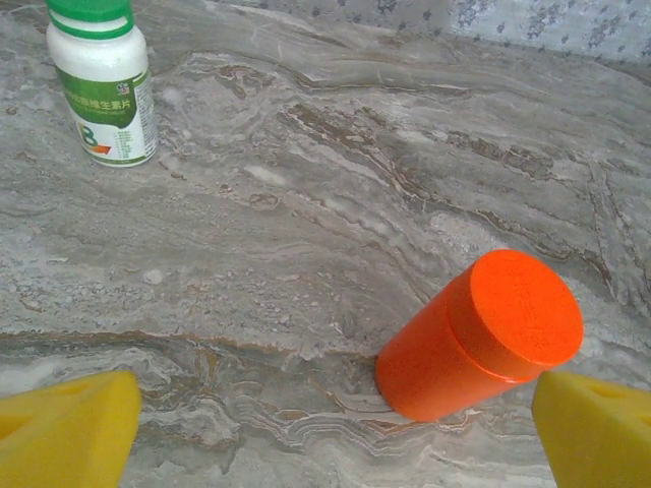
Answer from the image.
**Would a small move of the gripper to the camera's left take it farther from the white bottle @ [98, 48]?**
no

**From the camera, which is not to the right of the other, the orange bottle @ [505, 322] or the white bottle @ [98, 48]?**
the white bottle

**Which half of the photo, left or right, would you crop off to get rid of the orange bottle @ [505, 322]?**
right

